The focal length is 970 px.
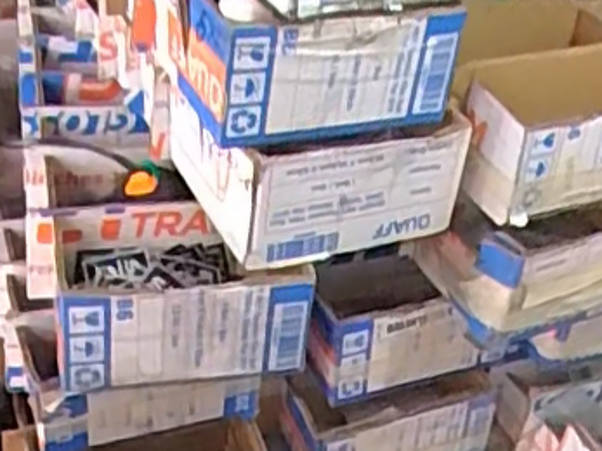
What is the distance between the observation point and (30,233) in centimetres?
63.2

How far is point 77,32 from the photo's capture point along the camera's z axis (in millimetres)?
822

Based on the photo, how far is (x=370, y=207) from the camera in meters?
0.604

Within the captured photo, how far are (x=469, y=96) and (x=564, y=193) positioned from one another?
0.297 ft

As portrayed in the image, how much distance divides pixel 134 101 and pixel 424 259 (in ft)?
0.803

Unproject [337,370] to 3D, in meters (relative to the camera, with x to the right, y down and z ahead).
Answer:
(0.027, 0.105, 0.703)

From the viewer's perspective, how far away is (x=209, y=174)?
2.061 ft

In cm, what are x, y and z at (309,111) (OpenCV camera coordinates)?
(0.5, -6.5, 55.4)

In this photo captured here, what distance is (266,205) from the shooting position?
57.0 cm

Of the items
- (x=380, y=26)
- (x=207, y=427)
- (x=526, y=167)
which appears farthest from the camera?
(x=207, y=427)

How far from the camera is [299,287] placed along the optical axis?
59.3cm

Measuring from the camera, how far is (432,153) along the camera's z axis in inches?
23.68

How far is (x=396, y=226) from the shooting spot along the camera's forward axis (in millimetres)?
631

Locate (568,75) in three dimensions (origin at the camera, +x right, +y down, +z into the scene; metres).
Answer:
(0.192, -0.108, 0.689)

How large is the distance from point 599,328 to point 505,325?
0.450ft

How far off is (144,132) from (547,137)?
31.3 centimetres

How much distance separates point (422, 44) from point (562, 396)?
339 millimetres

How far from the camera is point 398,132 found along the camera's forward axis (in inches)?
23.83

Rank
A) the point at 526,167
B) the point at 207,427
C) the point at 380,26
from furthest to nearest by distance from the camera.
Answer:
the point at 207,427
the point at 526,167
the point at 380,26

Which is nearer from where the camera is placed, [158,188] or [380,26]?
[380,26]

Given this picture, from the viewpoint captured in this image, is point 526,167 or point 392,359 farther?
point 392,359

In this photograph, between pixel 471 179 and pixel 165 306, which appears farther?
pixel 471 179

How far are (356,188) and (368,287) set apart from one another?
0.228 meters
